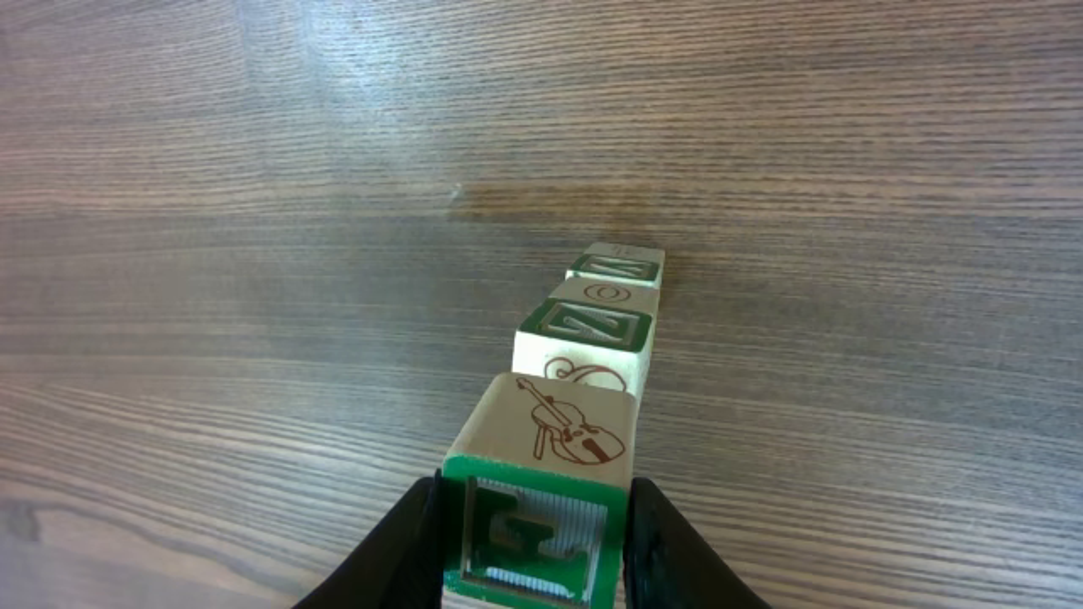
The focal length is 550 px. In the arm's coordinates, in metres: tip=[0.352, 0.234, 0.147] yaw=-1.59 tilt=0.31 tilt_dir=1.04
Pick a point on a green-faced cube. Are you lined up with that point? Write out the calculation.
Green-faced cube: at (538, 455)
Spot straight below the gripper: (535, 504)
Error right in the picture ≈ 0.001 m
Error up in the picture ≈ 0.012 m
Picture right, in the arm's axes = (cos(yaw), sin(yaw)) = (cos(-1.59), sin(-1.59)) = (-0.019, -1.000)
Picture up, in the arm's axes = (-sin(yaw), cos(yaw)) = (1.000, -0.019)
Move = error right × picture right + error up × picture up = 0.001 × (-0.019, -1.000) + 0.012 × (1.000, -0.019) = (0.012, -0.001) m
Goal = tip + move = (0.352, 0.234) + (0.012, -0.001) = (0.364, 0.233) m
Length of the move = √(0.012² + (-0.001)²) = 0.012 m
Lined up (within 0.02 m)? 0.012 < 0.02, so yes
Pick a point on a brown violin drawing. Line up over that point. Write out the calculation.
Brown violin drawing: at (584, 442)
Spot straight below the gripper: (535, 504)
Error right in the picture ≈ 0.008 m
Error up in the picture ≈ 0.011 m
Picture right, in the arm's axes = (cos(yaw), sin(yaw)) = (cos(-1.59), sin(-1.59)) = (-0.019, -1.000)
Picture up, in the arm's axes = (-sin(yaw), cos(yaw)) = (1.000, -0.019)
Move = error right × picture right + error up × picture up = 0.008 × (-0.019, -1.000) + 0.011 × (1.000, -0.019) = (0.011, -0.008) m
Goal = tip + move = (0.352, 0.234) + (0.011, -0.008) = (0.363, 0.226) m
Length of the move = √(0.011² + (-0.008)²) = 0.014 m
Lined up before the move (within 0.02 m)? 0.014 < 0.02, so yes
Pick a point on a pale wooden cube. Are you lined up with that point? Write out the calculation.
Pale wooden cube: at (584, 337)
Spot straight below the gripper: (535, 504)
Error right in the picture ≈ 0.000 m
Error up in the picture ≈ 0.016 m
Picture right, in the arm's axes = (cos(yaw), sin(yaw)) = (cos(-1.59), sin(-1.59)) = (-0.019, -1.000)
Picture up, in the arm's axes = (-sin(yaw), cos(yaw)) = (1.000, -0.019)
Move = error right × picture right + error up × picture up = 0.000 × (-0.019, -1.000) + 0.016 × (1.000, -0.019) = (0.016, 0.000) m
Goal = tip + move = (0.352, 0.234) + (0.016, 0.000) = (0.368, 0.234) m
Length of the move = √(0.016² + 0.000²) = 0.016 m
Lined up (within 0.02 m)? 0.016 < 0.02, so yes
